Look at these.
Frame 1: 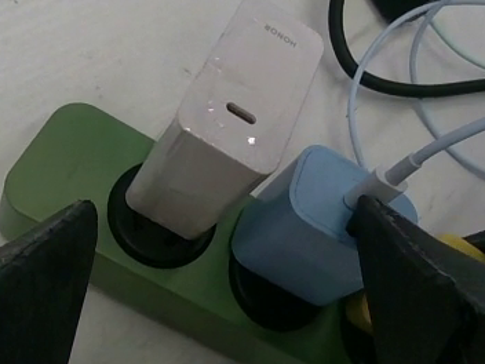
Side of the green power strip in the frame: left.
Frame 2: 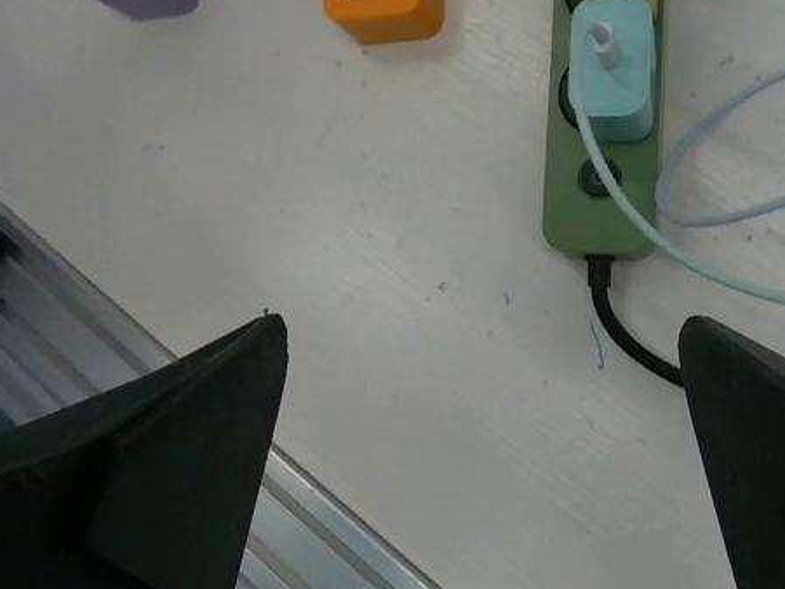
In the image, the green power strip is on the right.
